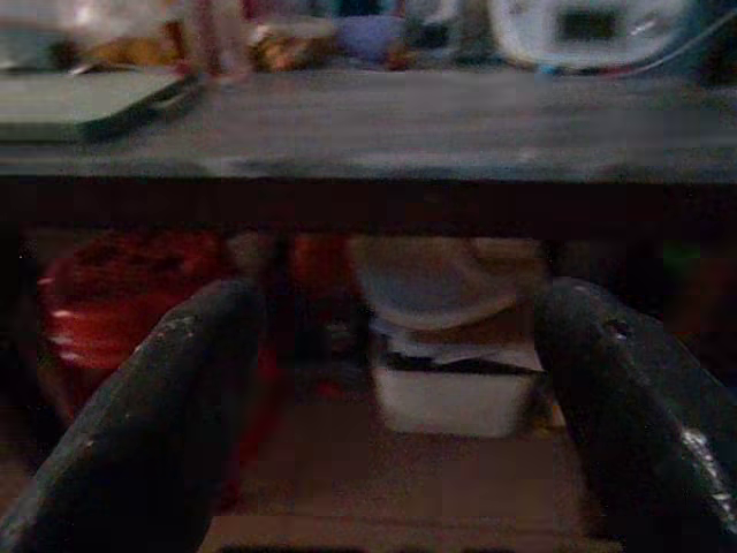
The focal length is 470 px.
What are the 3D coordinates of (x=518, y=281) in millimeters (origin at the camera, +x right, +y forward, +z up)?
(305, 958, -15)

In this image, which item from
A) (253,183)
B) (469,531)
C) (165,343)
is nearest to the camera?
(165,343)

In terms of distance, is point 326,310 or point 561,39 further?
point 326,310

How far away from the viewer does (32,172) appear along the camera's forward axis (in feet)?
1.486

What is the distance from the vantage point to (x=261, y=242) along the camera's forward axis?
100.2 centimetres

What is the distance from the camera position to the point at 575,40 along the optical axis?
718 mm

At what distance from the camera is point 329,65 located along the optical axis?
83.5 cm

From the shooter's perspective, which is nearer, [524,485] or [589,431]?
[589,431]

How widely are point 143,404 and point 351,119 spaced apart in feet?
1.785

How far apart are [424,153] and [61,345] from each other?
59.1 cm

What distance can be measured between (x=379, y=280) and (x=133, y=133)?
1.786 feet

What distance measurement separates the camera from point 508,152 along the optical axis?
0.462m

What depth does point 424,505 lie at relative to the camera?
88.2cm

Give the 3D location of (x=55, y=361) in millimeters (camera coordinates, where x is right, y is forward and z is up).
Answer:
(-474, 715, -132)

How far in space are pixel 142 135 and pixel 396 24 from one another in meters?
0.564

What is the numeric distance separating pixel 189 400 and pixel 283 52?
2.671ft

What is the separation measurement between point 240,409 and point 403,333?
80.6 centimetres

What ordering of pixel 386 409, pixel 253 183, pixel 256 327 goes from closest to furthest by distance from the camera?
1. pixel 256 327
2. pixel 253 183
3. pixel 386 409

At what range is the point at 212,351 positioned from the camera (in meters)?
0.072

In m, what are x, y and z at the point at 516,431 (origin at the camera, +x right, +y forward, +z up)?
(0.317, 1.007, -0.337)

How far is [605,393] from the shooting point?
72 millimetres

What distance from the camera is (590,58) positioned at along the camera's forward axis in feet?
2.348
